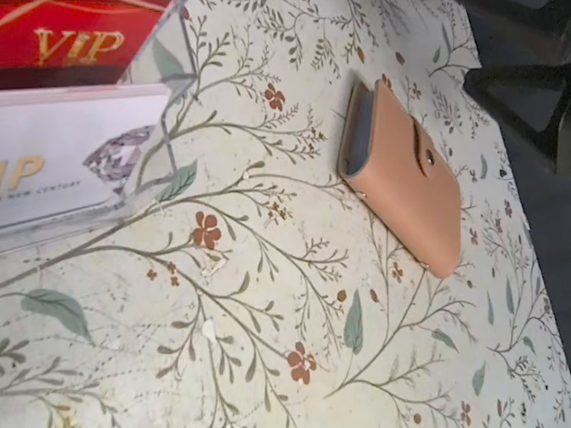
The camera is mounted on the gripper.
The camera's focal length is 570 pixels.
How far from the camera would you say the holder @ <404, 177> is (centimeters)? 33.8 centimeters
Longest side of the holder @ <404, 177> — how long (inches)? 4.6 inches
